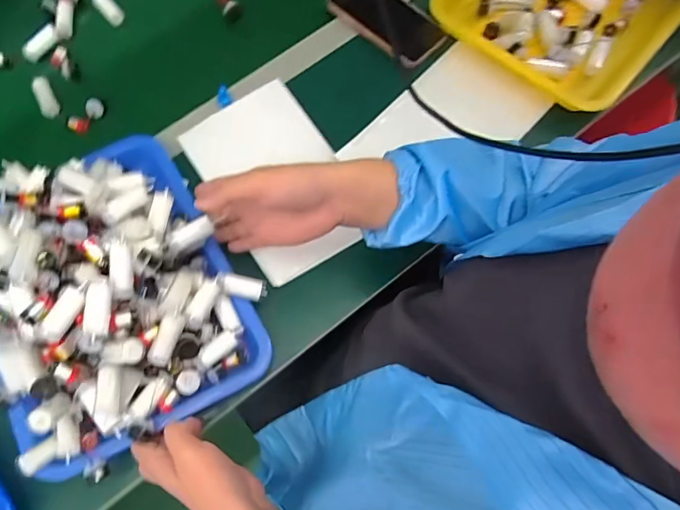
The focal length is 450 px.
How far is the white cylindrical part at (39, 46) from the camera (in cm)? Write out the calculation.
Endpoints: (24, 58), (55, 30)
Actual size ≈ 5.7 cm
Size in pixels = √((55 - 24)² + (58 - 30)²) = 42 px
Distance = focal length × actual size / size in pixels = 450 × 5.7 / 42 = 61.1 cm
